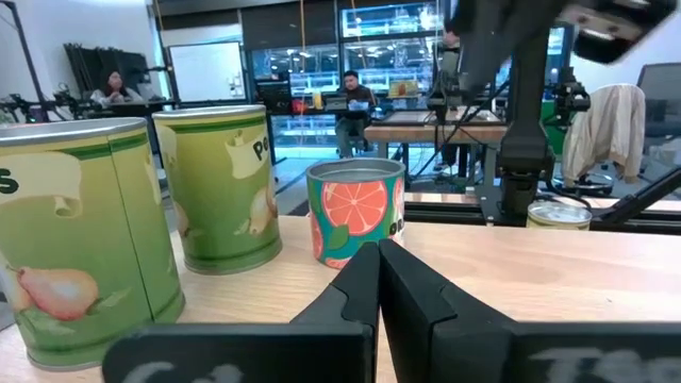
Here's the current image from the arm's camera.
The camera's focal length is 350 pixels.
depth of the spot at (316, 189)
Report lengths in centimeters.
The depth is 21 centimeters.
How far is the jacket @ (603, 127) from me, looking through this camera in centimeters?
About 264 centimeters.
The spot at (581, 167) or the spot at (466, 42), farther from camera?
the spot at (581, 167)
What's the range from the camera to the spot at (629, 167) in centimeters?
About 270 centimeters.
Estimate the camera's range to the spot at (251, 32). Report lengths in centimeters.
Approximately 435 centimeters.
